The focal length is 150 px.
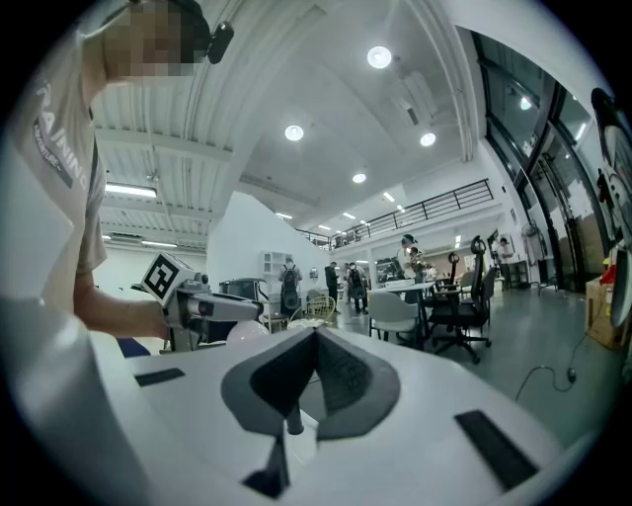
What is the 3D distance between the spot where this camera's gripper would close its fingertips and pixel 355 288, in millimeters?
3820

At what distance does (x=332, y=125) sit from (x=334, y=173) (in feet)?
6.824

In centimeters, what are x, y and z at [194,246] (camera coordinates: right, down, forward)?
(-434.4, -27.7, 432.0)

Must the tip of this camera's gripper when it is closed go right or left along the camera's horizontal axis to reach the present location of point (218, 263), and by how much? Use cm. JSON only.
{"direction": "left", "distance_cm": 187.6}

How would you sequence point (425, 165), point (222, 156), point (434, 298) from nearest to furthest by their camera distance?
point (222, 156) < point (434, 298) < point (425, 165)

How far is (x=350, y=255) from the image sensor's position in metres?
6.168

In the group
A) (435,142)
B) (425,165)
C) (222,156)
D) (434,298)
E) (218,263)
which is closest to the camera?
(222,156)

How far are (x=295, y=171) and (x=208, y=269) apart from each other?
193.76 inches

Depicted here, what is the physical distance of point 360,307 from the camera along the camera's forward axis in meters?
3.959

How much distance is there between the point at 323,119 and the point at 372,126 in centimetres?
157.9

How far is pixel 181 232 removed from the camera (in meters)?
3.547

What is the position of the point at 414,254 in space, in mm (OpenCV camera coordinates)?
(1562, 0, 2193)

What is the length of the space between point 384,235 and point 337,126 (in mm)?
4121

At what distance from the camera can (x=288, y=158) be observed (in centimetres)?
489.6

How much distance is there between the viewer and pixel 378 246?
5.626 metres

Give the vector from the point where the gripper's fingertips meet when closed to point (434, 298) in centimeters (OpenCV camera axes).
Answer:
(161.8, 56.2, 160.6)

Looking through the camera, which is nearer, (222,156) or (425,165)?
(222,156)

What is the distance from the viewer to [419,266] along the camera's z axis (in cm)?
210.4

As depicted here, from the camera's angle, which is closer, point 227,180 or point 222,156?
point 222,156

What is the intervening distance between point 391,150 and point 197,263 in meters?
7.992

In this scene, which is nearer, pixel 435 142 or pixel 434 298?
pixel 434 298

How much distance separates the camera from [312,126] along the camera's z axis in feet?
12.404

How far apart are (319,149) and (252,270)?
454.1cm

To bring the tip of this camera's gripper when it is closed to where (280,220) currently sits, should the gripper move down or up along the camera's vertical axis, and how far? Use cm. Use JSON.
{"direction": "up", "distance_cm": 110.2}

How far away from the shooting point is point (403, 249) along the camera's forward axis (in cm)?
230.1

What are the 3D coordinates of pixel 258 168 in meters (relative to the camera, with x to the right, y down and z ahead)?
(-2.362, -3.371, 5.141)

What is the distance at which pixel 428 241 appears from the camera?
489.6 cm
